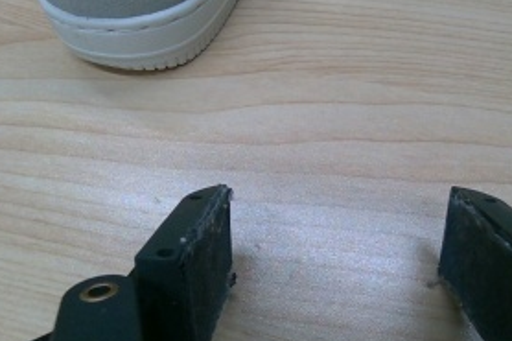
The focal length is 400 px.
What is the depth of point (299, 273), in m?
0.106
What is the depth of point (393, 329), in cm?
9.9
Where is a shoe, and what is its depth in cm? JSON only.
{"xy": [133, 24], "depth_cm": 12.2}
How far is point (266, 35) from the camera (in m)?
0.152
